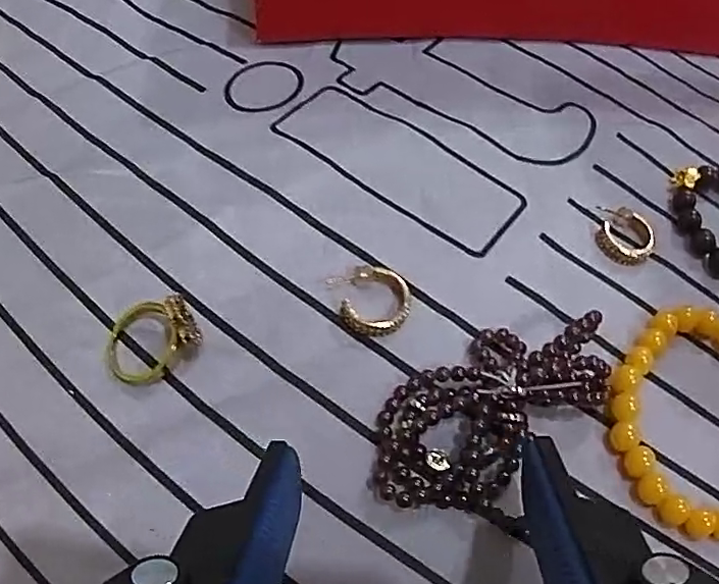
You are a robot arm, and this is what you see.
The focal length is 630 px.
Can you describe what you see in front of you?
Several pieces of jewellery are laid out on a pale cloth with black lines and outlined shapes, including a ring, two hoop earrings and some beaded pieces. Part of a red object shows at the top, and my two gripper fingers reach in from the bottom.
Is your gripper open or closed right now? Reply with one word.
Open
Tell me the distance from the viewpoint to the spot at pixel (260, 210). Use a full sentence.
The distance between the lens and the spot at pixel (260, 210) is 16.9 cm.
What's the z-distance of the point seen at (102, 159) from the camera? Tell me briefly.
The point seen at (102, 159) sits 17.6 cm from the camera.
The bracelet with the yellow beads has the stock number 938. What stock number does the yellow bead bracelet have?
Stock number 938
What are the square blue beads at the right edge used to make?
Those beads are round and yellow, not square and blue.
